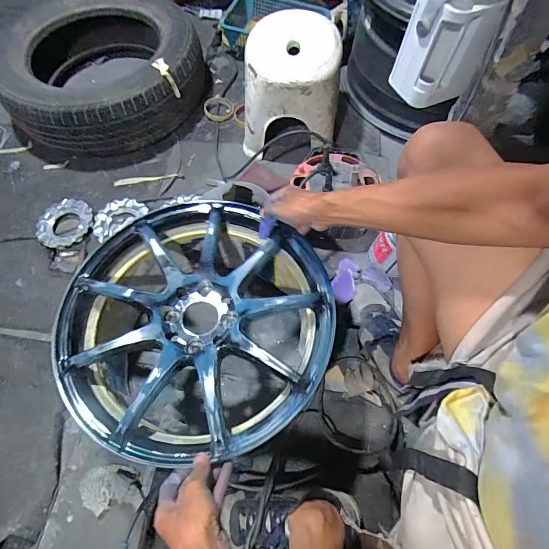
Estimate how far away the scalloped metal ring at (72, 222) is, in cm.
88.6
